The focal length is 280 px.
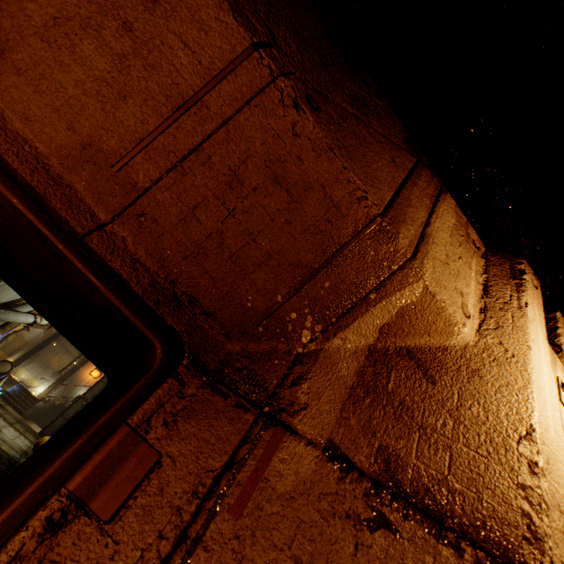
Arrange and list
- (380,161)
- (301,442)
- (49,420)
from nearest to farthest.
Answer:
1. (301,442)
2. (380,161)
3. (49,420)

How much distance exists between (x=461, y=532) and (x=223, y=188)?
129 cm

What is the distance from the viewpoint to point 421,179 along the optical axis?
1.51 meters

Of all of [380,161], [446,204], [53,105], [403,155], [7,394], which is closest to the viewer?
[53,105]

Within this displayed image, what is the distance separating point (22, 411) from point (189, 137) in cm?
2875

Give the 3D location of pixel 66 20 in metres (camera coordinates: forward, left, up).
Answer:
(0.94, 0.72, 0.87)

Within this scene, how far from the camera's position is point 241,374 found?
1061 mm

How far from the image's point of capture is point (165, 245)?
3.50 ft

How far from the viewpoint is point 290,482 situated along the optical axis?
0.83m

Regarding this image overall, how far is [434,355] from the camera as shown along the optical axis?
1175 mm

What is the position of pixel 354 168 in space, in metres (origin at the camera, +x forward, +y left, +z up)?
(1.12, -0.29, 0.45)

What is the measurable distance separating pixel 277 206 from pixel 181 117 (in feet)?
1.50

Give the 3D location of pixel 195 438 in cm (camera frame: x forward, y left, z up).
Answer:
(90, 28, -50)

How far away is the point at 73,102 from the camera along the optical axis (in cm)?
97

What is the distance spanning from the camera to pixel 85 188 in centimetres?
102

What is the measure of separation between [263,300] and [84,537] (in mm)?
826

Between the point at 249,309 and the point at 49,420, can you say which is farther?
the point at 49,420

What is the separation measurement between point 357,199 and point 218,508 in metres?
1.10

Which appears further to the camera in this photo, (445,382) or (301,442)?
(445,382)

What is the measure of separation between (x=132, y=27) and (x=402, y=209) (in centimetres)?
121

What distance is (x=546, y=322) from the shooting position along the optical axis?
5.78 ft

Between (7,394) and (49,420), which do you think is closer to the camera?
(7,394)

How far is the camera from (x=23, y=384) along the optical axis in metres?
23.4
